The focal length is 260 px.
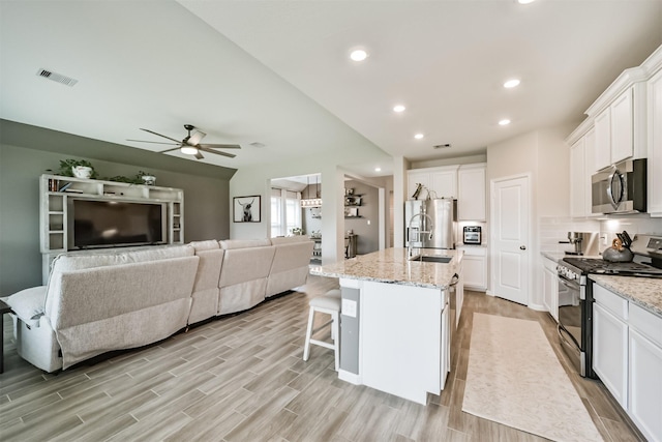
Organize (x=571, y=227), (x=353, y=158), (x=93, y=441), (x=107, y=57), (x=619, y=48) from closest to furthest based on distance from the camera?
(x=93, y=441)
(x=619, y=48)
(x=107, y=57)
(x=571, y=227)
(x=353, y=158)

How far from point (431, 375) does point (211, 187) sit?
739 cm

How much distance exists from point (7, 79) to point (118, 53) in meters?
1.66

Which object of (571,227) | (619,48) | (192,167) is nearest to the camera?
(619,48)

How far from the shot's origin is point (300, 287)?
5.17m

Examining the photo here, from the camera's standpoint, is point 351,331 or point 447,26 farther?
point 351,331

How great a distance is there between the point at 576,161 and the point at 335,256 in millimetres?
4328

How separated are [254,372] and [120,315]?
4.50ft

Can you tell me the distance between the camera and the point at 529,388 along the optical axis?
2051mm

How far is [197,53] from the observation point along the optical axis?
99.0 inches

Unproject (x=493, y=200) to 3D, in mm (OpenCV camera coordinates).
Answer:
(2800, -356, 4473)

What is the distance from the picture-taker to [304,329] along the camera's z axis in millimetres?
3184

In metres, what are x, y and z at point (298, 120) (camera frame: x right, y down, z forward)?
(-0.53, -1.63, 4.23)

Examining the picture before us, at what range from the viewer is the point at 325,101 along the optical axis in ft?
9.35

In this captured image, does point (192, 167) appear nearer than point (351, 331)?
No

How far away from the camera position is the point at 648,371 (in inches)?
56.4

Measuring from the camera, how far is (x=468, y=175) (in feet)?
16.2

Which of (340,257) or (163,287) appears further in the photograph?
(340,257)

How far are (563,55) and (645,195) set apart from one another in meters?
1.30

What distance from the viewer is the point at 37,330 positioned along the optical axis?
221 centimetres

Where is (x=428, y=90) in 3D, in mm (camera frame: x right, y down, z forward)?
(992, -1323, 2641)

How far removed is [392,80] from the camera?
2.43 m

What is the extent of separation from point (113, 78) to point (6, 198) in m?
3.48
